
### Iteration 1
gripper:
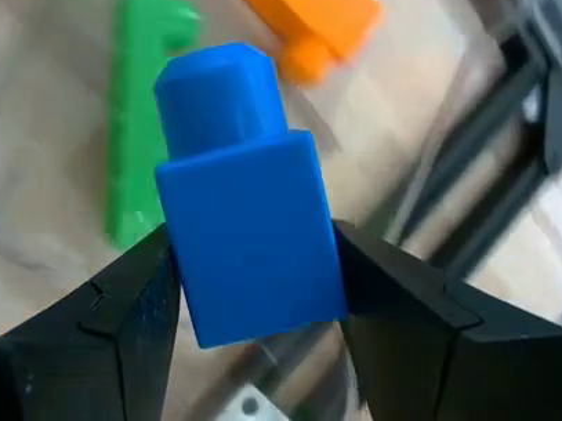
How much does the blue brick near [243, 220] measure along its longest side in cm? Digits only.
6.0


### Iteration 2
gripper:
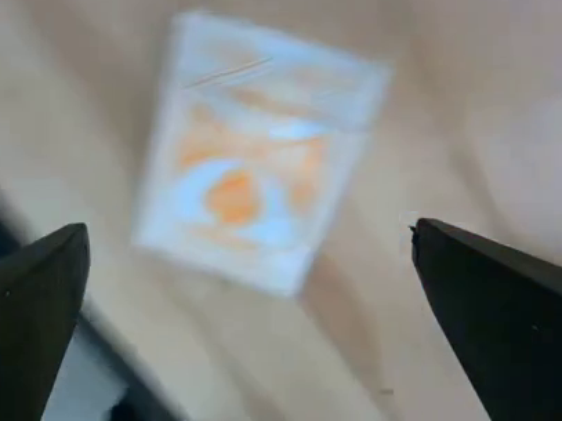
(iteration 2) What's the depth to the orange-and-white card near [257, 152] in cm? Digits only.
15.1

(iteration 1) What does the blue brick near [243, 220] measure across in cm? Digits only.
3.1

